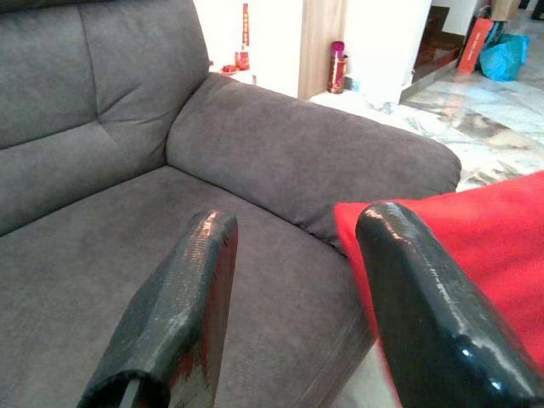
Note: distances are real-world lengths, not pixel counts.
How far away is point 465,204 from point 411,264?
301 mm

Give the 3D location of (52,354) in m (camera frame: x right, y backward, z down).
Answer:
(-0.250, -0.390, 0.173)

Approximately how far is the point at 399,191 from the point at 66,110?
58.1 cm

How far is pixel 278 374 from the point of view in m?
0.415

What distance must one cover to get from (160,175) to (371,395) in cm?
67.7

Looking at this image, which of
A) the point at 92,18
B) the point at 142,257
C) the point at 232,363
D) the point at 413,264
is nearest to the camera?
the point at 413,264

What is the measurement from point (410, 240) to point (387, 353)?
0.090 feet

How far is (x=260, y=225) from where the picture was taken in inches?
22.41

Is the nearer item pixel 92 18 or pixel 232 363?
pixel 232 363

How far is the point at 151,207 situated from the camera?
606mm

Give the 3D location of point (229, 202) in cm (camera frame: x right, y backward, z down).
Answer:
(-7.9, -62.0, 0.2)

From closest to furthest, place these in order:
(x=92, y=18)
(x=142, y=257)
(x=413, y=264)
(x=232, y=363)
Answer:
(x=413, y=264)
(x=232, y=363)
(x=142, y=257)
(x=92, y=18)

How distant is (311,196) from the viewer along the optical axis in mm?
557

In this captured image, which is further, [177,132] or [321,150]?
[177,132]

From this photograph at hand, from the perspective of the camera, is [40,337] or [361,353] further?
[361,353]

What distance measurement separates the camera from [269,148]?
62.0 centimetres

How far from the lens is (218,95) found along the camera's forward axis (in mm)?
759

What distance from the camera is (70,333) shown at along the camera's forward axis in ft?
1.339

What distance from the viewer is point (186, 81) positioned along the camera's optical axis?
0.762 m

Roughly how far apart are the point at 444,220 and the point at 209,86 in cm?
63.1

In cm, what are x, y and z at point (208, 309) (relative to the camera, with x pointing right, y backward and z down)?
(-1.2, -6.3, 2.0)

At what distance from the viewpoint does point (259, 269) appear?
1.614 ft

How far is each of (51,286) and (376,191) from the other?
0.471m
